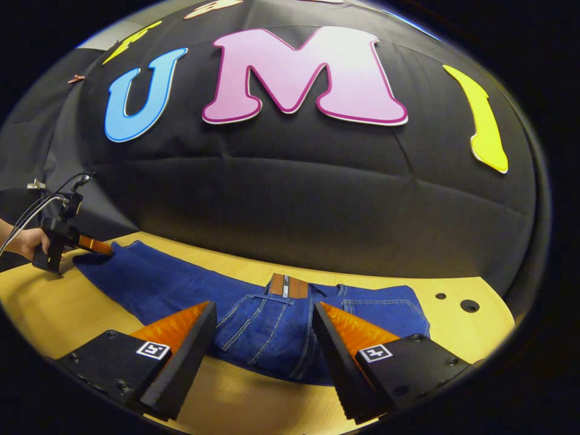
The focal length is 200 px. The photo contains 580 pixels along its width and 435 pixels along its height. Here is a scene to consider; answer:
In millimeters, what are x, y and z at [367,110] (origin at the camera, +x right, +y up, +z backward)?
(133, 196, -257)

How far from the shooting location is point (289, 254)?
421 millimetres

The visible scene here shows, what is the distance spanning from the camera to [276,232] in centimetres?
39.9

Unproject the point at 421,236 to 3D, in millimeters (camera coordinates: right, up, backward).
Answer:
(266, -40, -324)

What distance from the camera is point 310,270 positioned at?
41.9cm

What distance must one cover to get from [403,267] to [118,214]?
0.889 meters

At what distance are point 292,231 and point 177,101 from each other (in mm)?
411

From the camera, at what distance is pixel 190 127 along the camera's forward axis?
1.059 feet

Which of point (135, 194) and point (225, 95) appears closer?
point (225, 95)

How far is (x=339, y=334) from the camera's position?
0.096m

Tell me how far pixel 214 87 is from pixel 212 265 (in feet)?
1.456

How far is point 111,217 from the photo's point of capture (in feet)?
1.638

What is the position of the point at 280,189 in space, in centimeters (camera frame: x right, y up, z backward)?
(-1.7, 5.8, -35.0)

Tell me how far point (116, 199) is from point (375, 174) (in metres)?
0.755

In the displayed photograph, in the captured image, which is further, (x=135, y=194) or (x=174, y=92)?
(x=135, y=194)

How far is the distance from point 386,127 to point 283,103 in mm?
178

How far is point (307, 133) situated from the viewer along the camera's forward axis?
0.977 ft

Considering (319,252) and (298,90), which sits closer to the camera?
(298,90)

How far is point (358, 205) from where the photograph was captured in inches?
13.06

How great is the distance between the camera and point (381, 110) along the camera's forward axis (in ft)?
0.822

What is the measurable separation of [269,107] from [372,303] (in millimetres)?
390
